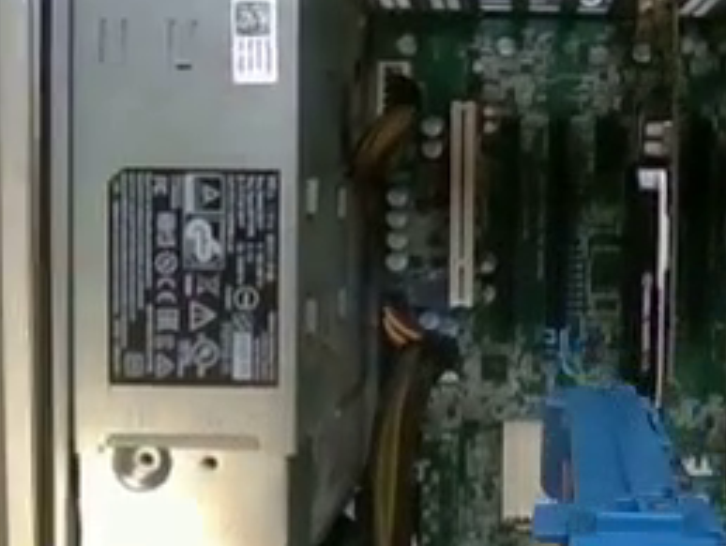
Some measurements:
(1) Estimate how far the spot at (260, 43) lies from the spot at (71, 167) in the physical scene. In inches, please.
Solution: 2.6 in
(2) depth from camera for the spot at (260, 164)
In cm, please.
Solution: 33.8 cm
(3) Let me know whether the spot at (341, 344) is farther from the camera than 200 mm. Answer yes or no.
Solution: yes
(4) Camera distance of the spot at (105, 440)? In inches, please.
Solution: 13.7 in
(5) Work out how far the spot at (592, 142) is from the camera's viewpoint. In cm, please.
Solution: 47.0 cm
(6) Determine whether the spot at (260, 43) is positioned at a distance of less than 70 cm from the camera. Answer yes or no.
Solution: yes
